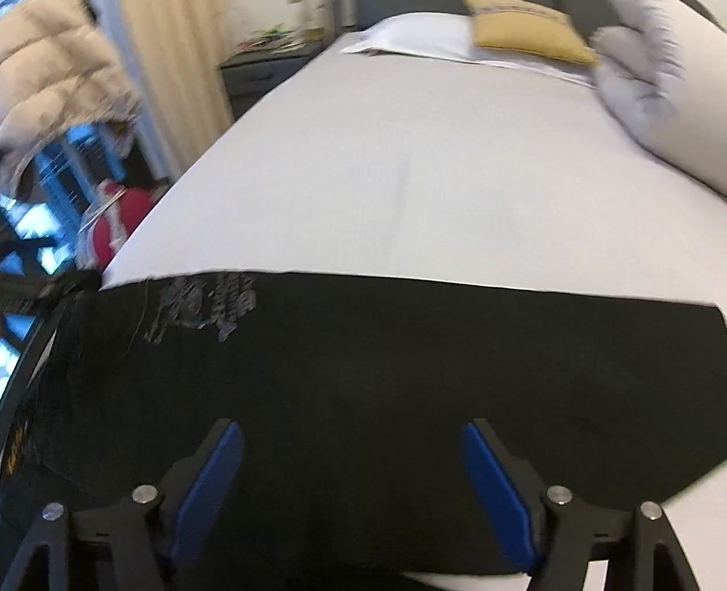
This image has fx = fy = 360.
Tell me the distance from the viewpoint to the grey printed logo. Reply in plain English. The camera is 0.278 meters from the grey printed logo.
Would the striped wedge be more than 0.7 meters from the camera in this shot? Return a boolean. I don't see the striped wedge anywhere in the frame.
Is the spot at pixel (329, 466) further back in the scene than the spot at pixel (405, 369)? Return a boolean. false
Do you think the spot at pixel (625, 275) or the spot at pixel (385, 549) is closer to the camera? Reply in plain English. The spot at pixel (385, 549) is closest.
Where in the image do you see the white bed, and how far from the camera (in m)? (407, 159), 0.439 meters
